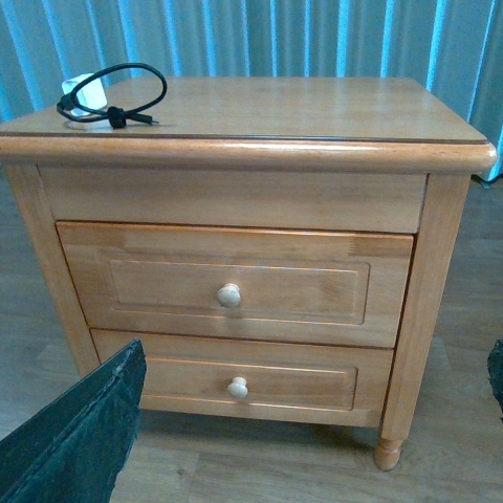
Operator: What's the real length of the drawer at [306, 287], longest dimension (cm)? Reply in plain English.
Robot: In the real world, the longest dimension of the drawer at [306, 287] is about 36.6 centimeters.
